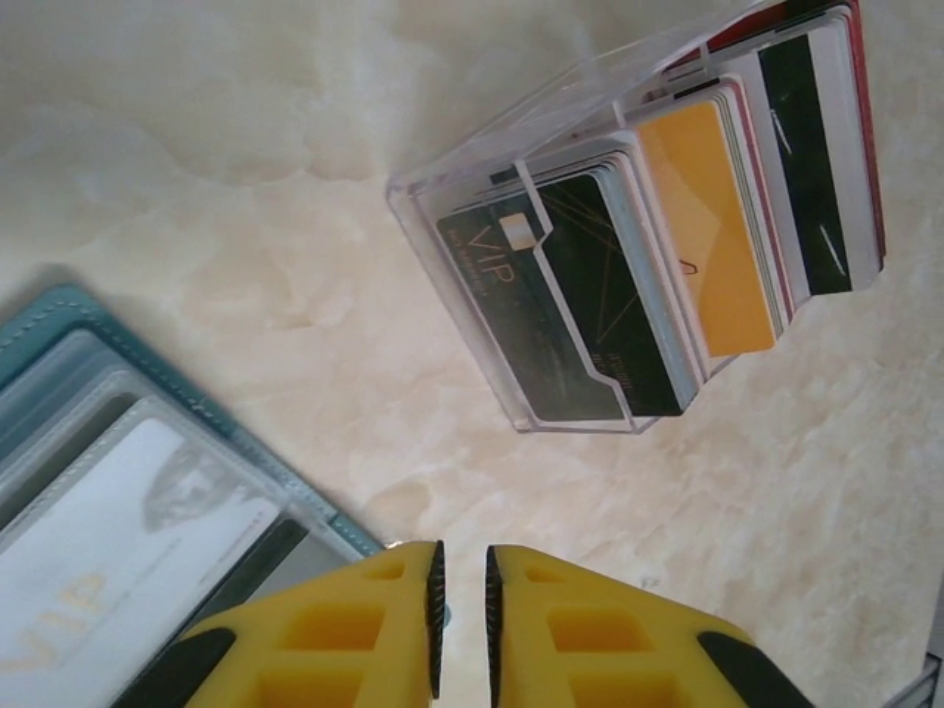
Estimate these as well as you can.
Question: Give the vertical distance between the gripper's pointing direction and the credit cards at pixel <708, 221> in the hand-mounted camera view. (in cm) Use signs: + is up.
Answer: 3.2

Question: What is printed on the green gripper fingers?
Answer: The gripper fingers are yellow, not green, and no printing is visible on them.

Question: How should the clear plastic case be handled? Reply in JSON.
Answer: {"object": "clear plastic case", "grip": "gently by its rigid sides", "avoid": "squeezing hard or pulling on the open lid", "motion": "keep it level and move slowly so the cards don't slide out"}

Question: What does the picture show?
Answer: A yellow gripper is above a marbled surface with a clear plastic case of assorted cards and a teal holder with cards in clear sleeves.

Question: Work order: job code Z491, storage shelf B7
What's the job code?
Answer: Z491

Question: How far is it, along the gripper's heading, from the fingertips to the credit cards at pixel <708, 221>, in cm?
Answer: 10.7

